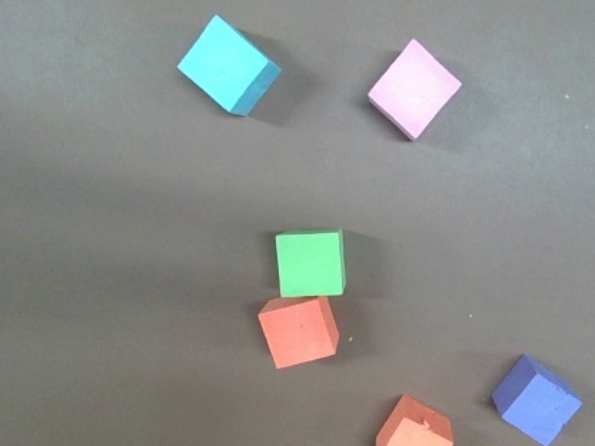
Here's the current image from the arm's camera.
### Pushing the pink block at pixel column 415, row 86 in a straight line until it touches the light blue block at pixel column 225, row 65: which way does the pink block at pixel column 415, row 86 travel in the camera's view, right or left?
Left.

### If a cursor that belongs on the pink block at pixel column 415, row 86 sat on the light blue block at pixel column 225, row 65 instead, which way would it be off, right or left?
Left.

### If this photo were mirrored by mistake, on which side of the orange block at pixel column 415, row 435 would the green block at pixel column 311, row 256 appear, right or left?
Right.

